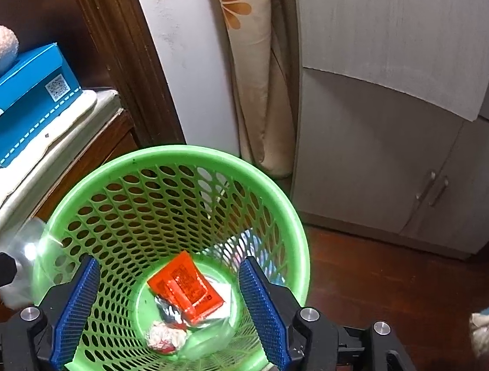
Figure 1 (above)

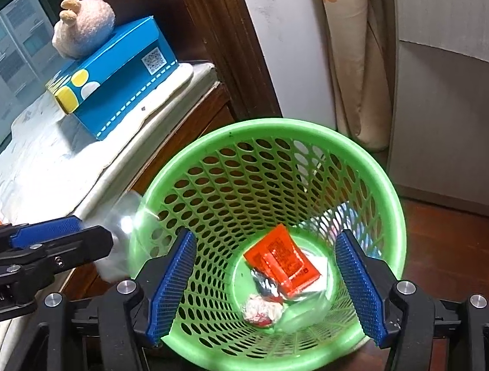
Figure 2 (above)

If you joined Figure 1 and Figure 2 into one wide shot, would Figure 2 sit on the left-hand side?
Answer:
yes
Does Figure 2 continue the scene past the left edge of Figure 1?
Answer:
yes
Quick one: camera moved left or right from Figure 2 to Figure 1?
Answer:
right
